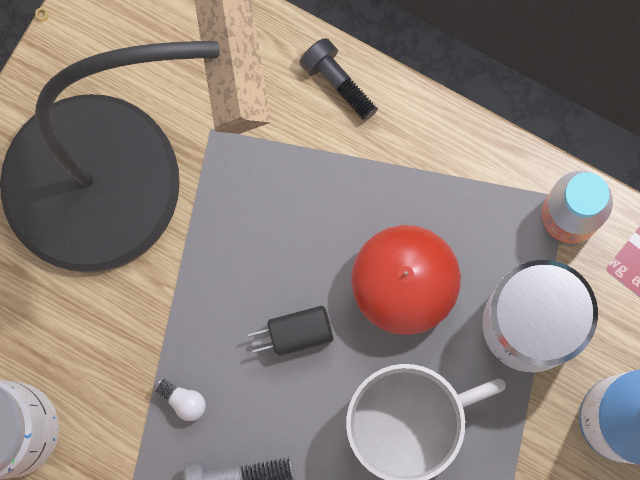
Of point (x=614, y=161) and the can seen at (x=540, y=316), nearest the camera position is the can seen at (x=540, y=316).
Point (x=322, y=334) sits 105.8 cm from the camera.
Taking depth into account, the mug seen at (x=410, y=421) and the bolt seen at (x=336, y=76) are 27.2 cm apart.
The bottle seen at (x=576, y=208) sits 97.8 cm from the camera.
The estimated depth of point (x=584, y=201) from the camera is 97.9 cm.
The distance between the lens and the bolt seen at (x=336, y=76) is 109.1 cm.
The bottle seen at (x=576, y=208) and the can seen at (x=540, y=316) are 8.0 cm apart.
The direct distance between point (x=584, y=201) and point (x=322, y=334) works out to 22.2 cm.
